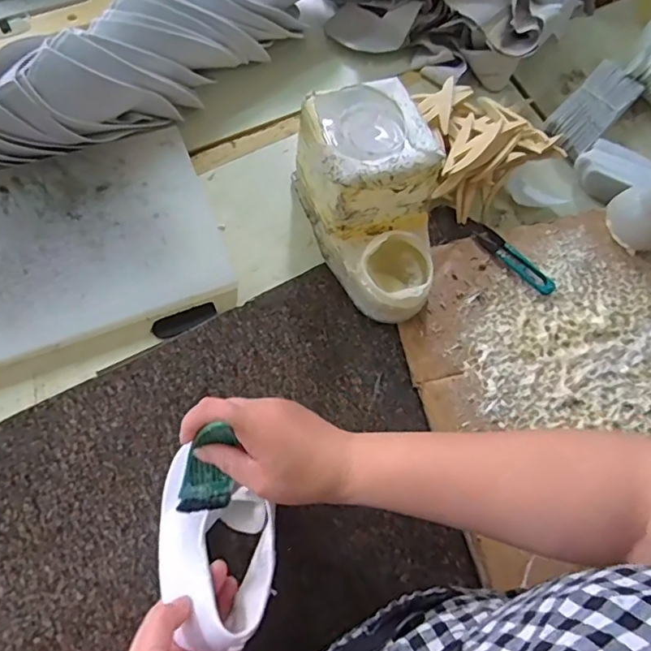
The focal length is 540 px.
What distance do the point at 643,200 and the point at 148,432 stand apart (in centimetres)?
53.9

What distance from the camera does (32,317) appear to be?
1.607ft

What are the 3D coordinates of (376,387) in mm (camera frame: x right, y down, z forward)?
(49, 59, 532)

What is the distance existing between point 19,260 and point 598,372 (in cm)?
57.0

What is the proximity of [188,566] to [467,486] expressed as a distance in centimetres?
22.1

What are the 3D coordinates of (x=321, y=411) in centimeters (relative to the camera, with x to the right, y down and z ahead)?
(-0.4, 8.1, 51.6)

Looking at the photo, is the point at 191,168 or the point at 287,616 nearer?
the point at 287,616

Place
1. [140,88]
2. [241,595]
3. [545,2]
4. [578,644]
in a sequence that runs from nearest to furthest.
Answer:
[578,644] < [241,595] < [140,88] < [545,2]

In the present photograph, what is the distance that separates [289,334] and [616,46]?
62.4cm

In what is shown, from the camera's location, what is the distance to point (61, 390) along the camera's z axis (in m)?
0.499

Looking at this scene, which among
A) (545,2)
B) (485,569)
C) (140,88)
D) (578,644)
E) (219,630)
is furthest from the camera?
(545,2)

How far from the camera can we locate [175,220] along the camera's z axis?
0.538 meters

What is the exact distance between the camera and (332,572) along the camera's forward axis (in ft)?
1.557

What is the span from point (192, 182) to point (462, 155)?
0.284m

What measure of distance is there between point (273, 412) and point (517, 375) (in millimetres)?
271

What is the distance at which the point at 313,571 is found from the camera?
0.472 meters

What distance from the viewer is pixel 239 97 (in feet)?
2.102

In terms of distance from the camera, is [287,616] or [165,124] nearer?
[287,616]

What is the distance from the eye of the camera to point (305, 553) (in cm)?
47.5

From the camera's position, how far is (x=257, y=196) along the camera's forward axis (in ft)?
1.936

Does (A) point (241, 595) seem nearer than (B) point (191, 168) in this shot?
Yes

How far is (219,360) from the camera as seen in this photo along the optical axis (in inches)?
20.26

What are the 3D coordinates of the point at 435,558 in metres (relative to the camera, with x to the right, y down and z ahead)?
(0.096, 0.203, 0.493)
